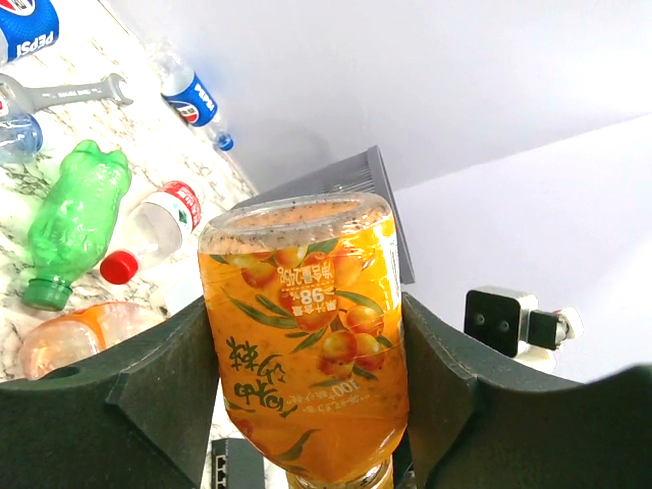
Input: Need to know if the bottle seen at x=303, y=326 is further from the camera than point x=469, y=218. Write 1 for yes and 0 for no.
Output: 0
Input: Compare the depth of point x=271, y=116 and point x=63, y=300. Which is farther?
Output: point x=271, y=116
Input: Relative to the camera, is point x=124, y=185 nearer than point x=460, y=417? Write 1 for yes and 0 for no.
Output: 0
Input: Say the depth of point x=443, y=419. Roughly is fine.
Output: 87 millimeters
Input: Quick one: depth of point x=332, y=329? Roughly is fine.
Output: 105 millimeters
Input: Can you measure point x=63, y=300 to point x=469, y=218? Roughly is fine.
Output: 818 millimeters
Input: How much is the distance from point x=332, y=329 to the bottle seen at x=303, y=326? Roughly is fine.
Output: 8 millimeters
